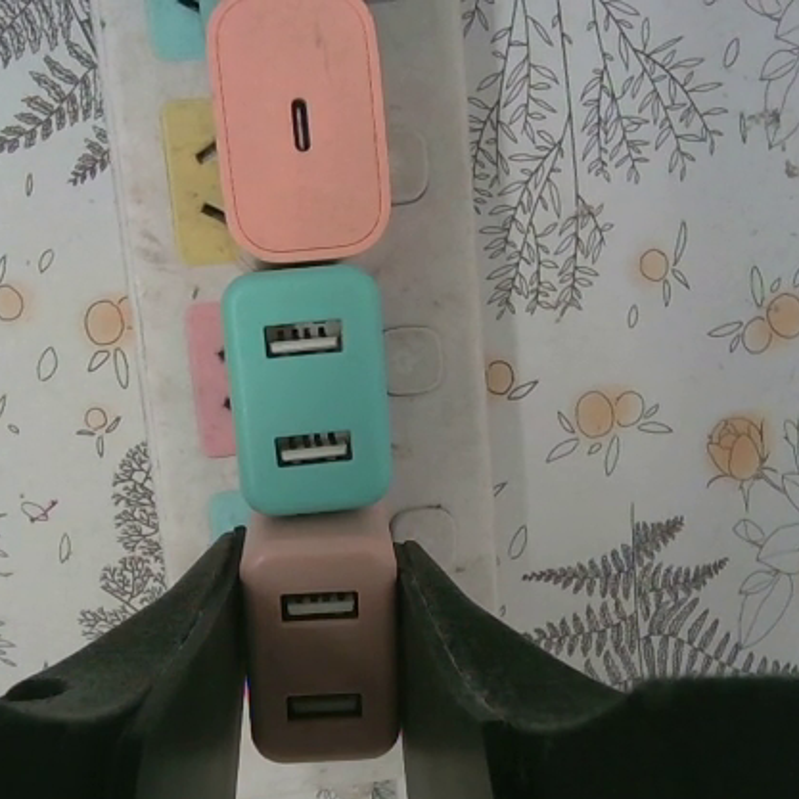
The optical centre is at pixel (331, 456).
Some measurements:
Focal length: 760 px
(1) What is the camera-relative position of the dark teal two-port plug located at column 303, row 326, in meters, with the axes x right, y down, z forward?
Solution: (-0.004, -0.021, 0.122)
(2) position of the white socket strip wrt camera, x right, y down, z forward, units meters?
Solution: (0.021, -0.042, 0.167)
